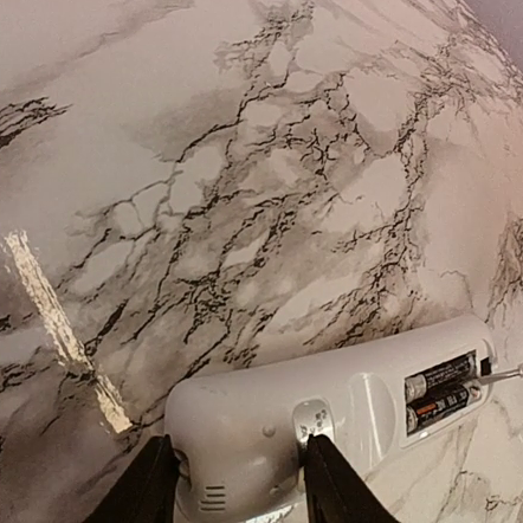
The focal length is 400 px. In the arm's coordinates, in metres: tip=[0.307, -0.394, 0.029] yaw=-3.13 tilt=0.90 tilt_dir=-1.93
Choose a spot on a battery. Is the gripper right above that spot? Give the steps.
Battery: at (434, 407)
Spot straight below the gripper: (239, 454)
Gap right in the image ≈ 0.074 m
Gap up in the image ≈ 0.007 m
Image right, in the arm's axes = (cos(yaw), sin(yaw)) = (cos(-3.13), sin(-3.13)) = (-1.000, -0.012)
Image up, in the arm's axes = (-sin(yaw), cos(yaw)) = (0.012, -1.000)
Move = gap right × image right + gap up × image up = 0.074 × (-1.000, -0.012) + 0.007 × (0.012, -1.000) = (-0.074, -0.008) m
Target = tip + move = (0.307, -0.394) + (-0.074, -0.008) = (0.233, -0.402) m
Length of the move = √((-0.074)² + (-0.008)²) = 0.074 m
Lined up (within 0.02 m)? 0.074 ≥ 0.02, so no
